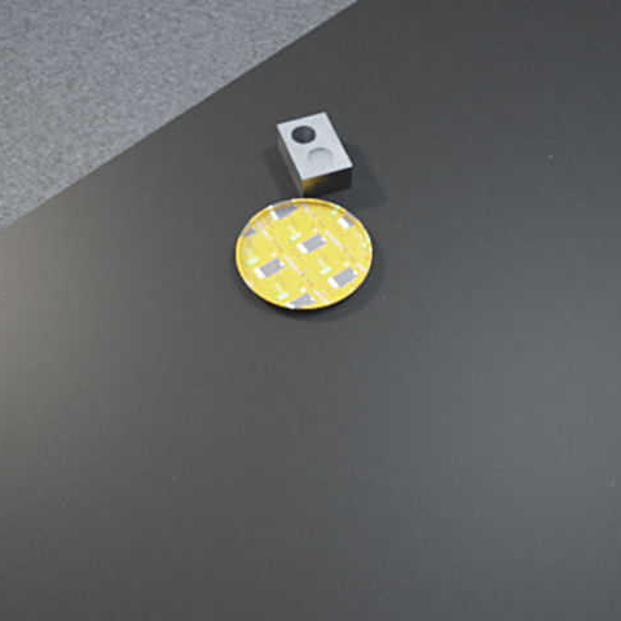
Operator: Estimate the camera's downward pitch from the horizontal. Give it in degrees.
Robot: 58
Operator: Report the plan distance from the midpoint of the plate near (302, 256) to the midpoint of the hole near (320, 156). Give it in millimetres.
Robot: 105
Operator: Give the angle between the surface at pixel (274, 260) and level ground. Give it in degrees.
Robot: 0
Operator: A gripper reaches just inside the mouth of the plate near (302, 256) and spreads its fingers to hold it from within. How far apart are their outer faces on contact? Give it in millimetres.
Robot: 128
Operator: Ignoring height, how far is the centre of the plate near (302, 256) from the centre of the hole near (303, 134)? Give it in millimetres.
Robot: 135
